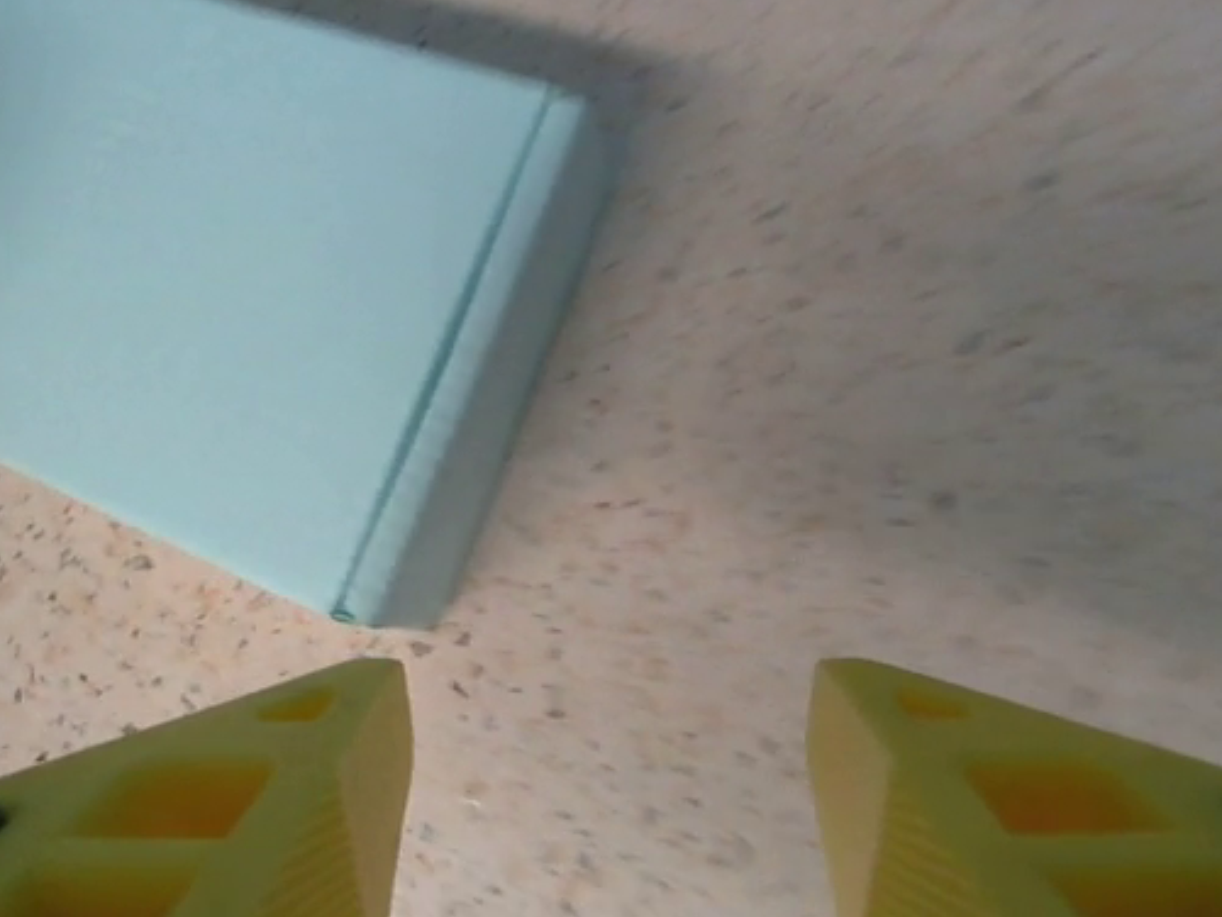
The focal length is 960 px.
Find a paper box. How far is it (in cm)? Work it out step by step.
Pixel: (179, 269)
Endpoints: (95, 504), (287, 19)
Apparent size = sqrt((287 - 95)**2 + (504 - 19)**2) = 522 px
Actual size ~ 10.1 cm
Depth = focal length * actual size / apparent size = 960 * 10.1 / 522 = 18.6 cm
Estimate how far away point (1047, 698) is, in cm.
17.4
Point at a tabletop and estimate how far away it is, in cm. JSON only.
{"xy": [981, 245], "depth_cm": 19.3}
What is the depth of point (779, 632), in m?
0.19
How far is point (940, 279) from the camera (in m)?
0.19
